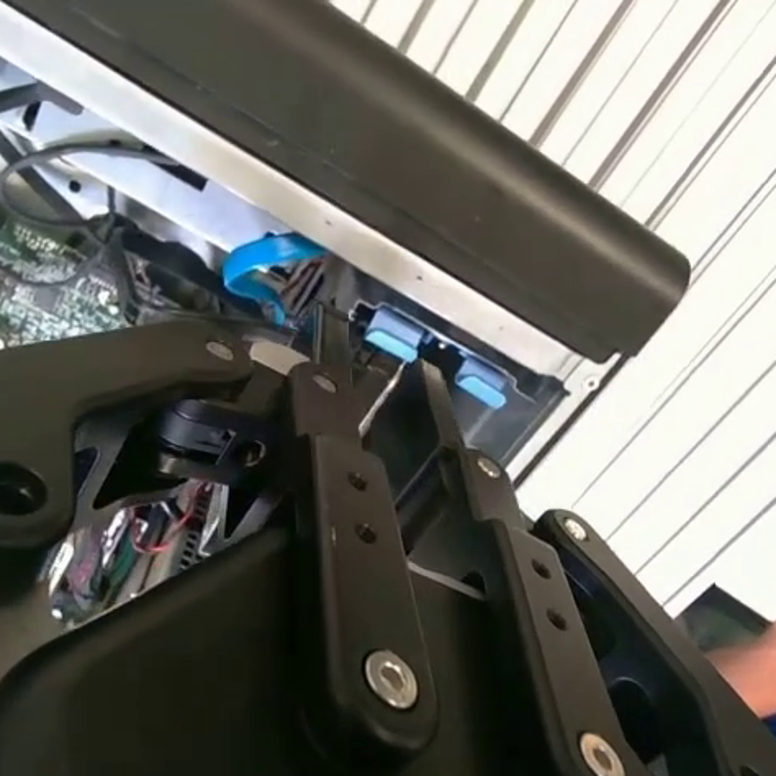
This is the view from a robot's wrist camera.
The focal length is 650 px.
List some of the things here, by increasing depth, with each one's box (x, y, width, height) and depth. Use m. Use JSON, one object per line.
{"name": "blue ribbon cable", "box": [223, 234, 103, 92], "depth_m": 0.182}
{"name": "black cable", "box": [105, 231, 33, 92], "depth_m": 0.314}
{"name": "black cable", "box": [124, 231, 138, 87], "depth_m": 0.320}

